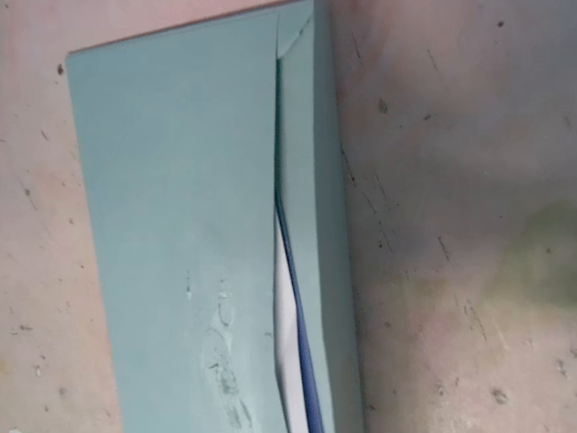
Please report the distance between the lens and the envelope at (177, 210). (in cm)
It's roughly 17.0 centimeters from the lens.
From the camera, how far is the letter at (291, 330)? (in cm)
Depth: 15.4 centimeters.
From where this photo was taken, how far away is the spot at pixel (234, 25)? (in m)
Roughly 0.148 meters from the viewpoint.
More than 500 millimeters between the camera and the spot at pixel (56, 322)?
no
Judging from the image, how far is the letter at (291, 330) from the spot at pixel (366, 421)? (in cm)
Around 3.8 centimeters, point to point.
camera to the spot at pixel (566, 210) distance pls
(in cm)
Depth: 11.2 centimeters.
